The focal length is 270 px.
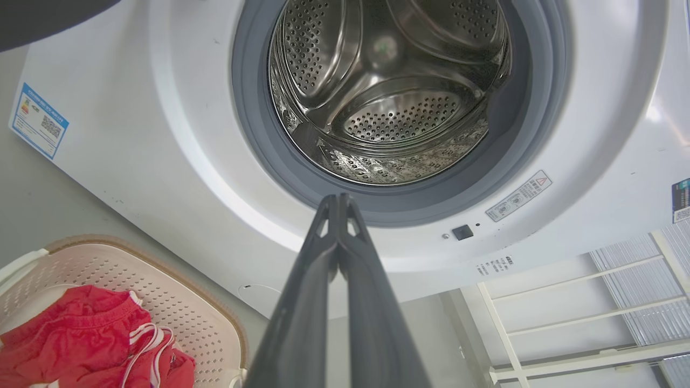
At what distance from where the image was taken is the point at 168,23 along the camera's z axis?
0.261 m

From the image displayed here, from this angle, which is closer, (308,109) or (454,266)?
(454,266)

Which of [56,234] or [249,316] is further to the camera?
[249,316]

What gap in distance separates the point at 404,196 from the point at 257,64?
0.845 feet

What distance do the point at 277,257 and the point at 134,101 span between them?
285mm

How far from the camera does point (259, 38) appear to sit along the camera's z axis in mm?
260

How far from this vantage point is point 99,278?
0.347 metres

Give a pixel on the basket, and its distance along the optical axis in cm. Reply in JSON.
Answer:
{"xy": [178, 307], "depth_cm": 38.8}

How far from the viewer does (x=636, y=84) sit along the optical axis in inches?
8.78

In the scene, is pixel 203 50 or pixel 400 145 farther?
pixel 400 145

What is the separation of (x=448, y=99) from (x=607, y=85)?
41.9 centimetres

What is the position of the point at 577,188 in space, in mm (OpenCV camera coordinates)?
(263, 0, 290)

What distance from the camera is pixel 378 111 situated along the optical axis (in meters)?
0.674

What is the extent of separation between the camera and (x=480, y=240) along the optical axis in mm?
368

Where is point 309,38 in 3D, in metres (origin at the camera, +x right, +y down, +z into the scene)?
(-0.078, -0.345, 0.606)

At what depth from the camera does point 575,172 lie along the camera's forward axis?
0.287 metres

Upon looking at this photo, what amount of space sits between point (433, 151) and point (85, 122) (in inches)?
25.57

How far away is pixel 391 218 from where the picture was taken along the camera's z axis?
371 millimetres
